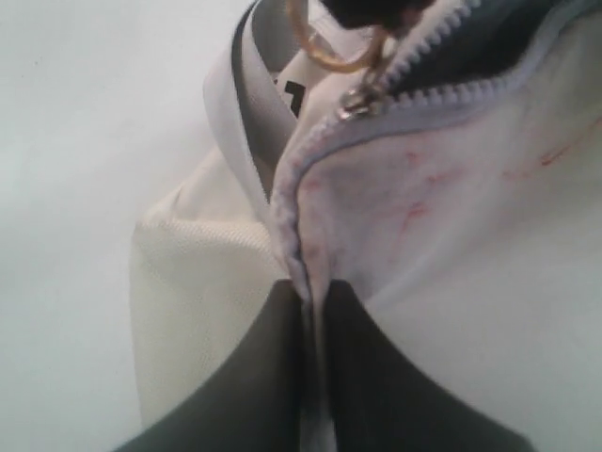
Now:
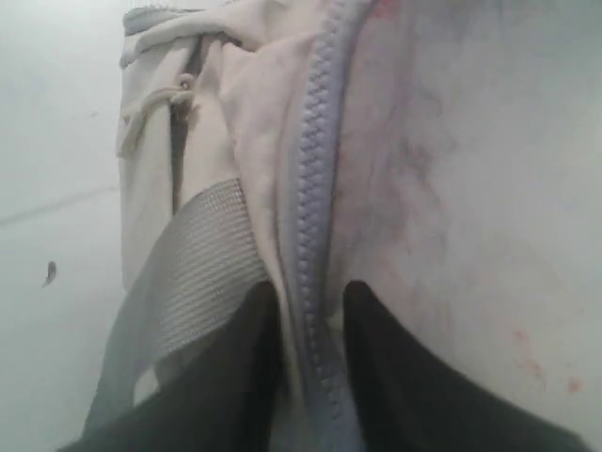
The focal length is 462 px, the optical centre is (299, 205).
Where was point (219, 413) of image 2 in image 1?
on the gripper
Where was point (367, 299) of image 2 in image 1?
on the gripper
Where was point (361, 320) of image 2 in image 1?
on the gripper
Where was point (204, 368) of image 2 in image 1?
on the gripper
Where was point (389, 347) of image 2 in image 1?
on the gripper
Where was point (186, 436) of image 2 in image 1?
on the gripper
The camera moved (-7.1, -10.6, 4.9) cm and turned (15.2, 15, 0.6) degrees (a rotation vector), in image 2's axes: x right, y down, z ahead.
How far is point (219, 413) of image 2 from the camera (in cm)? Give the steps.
In image 1: it moves with the camera, so can't triangulate
Estimated depth ≈ 6.7 cm
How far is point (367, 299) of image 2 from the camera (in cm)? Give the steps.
In image 1: it moves with the camera, so can't triangulate
Estimated depth ≈ 10.6 cm
